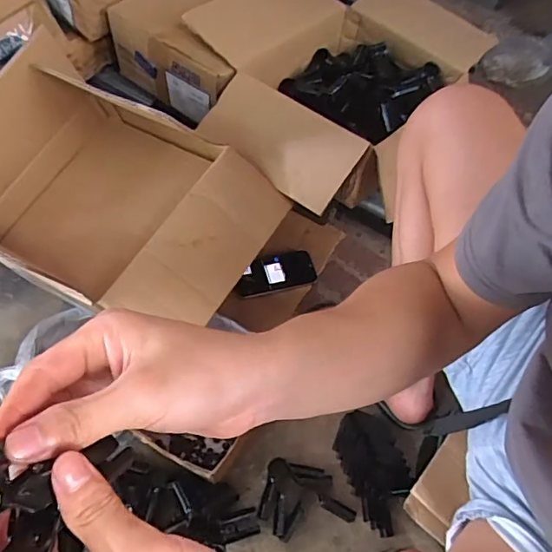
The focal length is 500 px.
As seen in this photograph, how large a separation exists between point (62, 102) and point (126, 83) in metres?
0.288

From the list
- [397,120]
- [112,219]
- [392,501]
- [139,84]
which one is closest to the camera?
[392,501]

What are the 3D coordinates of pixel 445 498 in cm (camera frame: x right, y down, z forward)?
(20.9, 27.5, 62.0)

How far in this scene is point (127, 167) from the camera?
860 millimetres

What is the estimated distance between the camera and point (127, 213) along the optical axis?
822 mm

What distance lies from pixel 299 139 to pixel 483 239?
49.0cm

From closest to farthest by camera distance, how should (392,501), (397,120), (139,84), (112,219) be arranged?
(392,501) < (112,219) < (397,120) < (139,84)

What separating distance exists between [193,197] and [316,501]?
0.470m

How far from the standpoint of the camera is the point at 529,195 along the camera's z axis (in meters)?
0.334

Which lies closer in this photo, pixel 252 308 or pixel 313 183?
pixel 313 183

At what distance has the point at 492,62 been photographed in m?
1.136

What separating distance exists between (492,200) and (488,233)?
2.3 centimetres

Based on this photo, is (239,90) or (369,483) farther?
(239,90)

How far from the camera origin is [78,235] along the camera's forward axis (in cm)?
79.0

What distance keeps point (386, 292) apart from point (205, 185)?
1.416 ft

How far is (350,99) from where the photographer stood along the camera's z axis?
0.911 m

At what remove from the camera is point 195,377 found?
0.810ft

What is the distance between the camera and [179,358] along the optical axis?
0.825 ft

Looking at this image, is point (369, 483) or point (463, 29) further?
point (463, 29)

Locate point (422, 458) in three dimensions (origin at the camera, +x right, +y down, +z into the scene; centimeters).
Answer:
(21.0, 26.3, 72.2)

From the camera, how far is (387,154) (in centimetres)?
77.1

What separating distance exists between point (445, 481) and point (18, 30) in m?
0.952

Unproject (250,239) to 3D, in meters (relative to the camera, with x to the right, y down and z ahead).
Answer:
(-0.038, -0.053, 0.745)
